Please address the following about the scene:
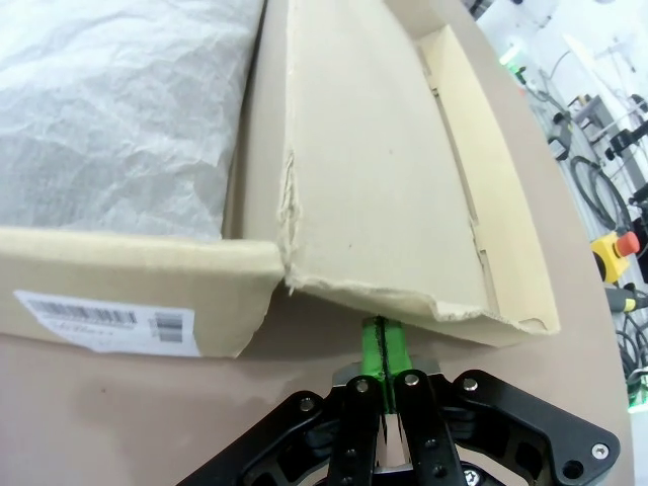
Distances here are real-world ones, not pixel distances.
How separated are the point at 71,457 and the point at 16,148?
0.138 m

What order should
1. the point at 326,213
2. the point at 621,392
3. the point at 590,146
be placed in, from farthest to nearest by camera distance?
the point at 590,146, the point at 621,392, the point at 326,213

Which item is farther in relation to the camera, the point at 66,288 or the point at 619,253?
the point at 619,253

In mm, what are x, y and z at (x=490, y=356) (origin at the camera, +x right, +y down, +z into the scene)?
(113, 74, 227)

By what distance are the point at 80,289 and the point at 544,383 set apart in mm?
294

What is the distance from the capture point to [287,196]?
0.082 meters

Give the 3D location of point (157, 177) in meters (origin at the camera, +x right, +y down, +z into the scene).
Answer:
(-0.062, -0.026, 0.125)

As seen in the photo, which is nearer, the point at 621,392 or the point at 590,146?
the point at 621,392

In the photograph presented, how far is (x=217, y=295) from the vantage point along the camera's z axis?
0.077 metres

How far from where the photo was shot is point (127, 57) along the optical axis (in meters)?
0.117

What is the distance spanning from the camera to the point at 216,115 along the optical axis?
155mm

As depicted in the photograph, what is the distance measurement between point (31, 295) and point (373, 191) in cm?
10.4

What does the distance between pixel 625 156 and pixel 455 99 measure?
0.794 metres

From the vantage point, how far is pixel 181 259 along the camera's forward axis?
2.54 inches

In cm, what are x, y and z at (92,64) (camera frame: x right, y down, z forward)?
(-8.7, -6.9, 10.5)

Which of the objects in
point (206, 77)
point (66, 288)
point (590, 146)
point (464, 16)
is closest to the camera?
point (66, 288)

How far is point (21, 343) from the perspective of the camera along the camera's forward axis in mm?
135

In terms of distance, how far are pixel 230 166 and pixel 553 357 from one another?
0.901 ft

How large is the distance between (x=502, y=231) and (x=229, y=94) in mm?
204

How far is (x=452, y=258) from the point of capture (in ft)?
0.601

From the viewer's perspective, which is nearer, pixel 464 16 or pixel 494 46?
pixel 464 16

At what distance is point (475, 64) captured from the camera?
0.402 m

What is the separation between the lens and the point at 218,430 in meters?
0.156
